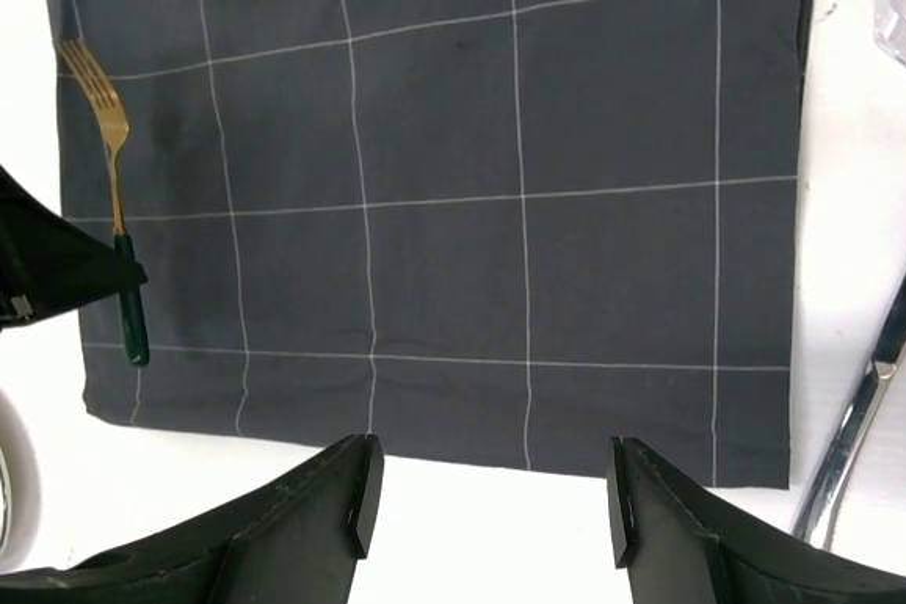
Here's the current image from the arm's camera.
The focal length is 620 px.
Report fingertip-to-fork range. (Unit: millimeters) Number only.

377

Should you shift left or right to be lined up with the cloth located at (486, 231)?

left

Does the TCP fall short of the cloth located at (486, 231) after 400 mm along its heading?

no

